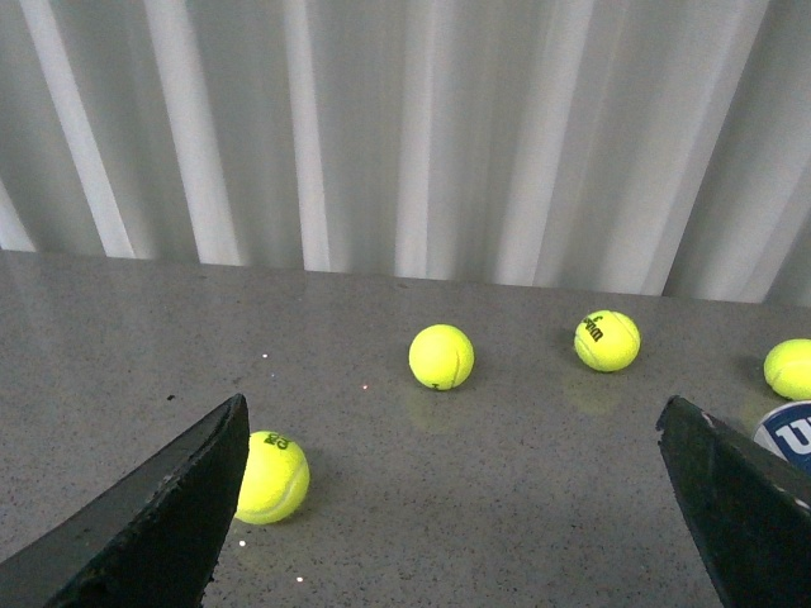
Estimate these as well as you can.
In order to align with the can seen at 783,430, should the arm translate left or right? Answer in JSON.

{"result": "right"}

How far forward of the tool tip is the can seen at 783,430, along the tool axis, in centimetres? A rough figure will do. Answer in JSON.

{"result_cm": 20}

